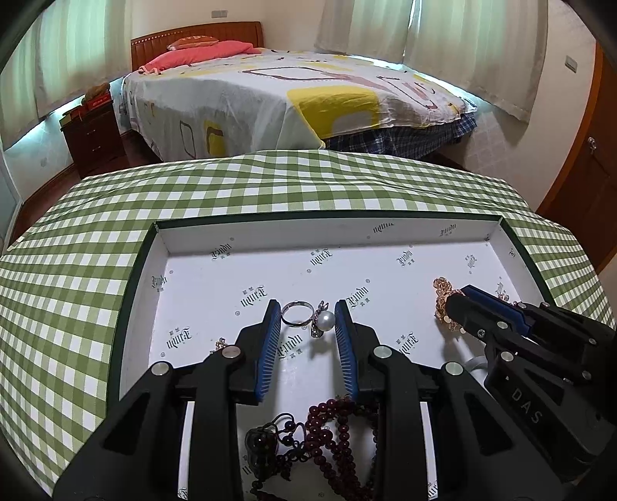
Q1. Is the surface at <465, 143> less than 21 in out from the lens?
A1. no

Q2. What's the front-to-back distance from the surface at <257, 262> to the surface at <280, 47>, relative to the camera, in inches?
A2. The surface at <280, 47> is farther by 60.9 in.

Q3. How far is the surface at <287, 156> from where the picture was taken, in inches?
A3. Close to 11.8 in.

Q4. Estimate depth: the surface at <492, 144>. I need it in inches.
A4. About 42.1 in from the camera.

